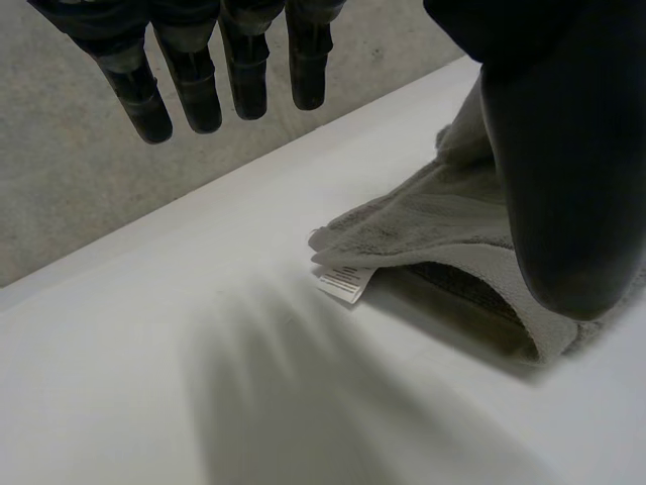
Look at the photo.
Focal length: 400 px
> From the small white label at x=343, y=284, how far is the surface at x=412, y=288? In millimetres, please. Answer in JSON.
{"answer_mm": 46}
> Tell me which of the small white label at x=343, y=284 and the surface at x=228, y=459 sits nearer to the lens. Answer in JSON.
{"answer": "surface at x=228, y=459"}
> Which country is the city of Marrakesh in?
Morocco
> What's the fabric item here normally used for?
It's normally used for drying or wiping things.
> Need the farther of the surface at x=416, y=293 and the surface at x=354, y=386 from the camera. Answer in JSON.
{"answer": "surface at x=416, y=293"}
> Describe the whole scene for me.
A black robotic hand reaches in from the top of the view over a smooth white surface, casting a soft shadow on it. A crumpled grey towel lies on the right with a printed white tag sticking out. Beyond the edge of the surface there's a mottled grey area that looks like a concrete floor.
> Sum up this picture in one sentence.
Black robot fingers hang over a white surface where a grey towel with a white tag is lying.
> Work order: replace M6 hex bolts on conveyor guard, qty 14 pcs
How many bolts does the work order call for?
14 pcs
